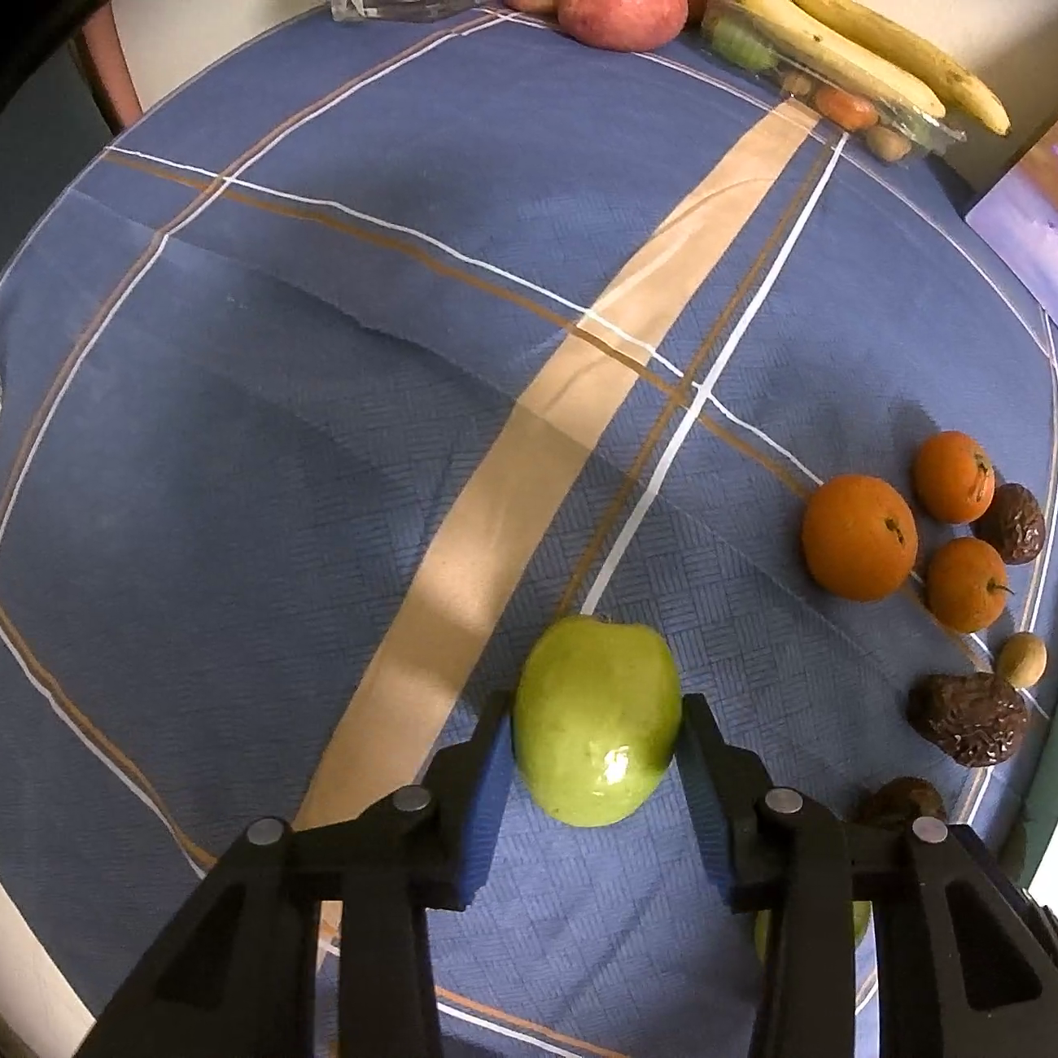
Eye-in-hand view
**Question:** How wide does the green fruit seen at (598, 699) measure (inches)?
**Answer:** 1.5 inches

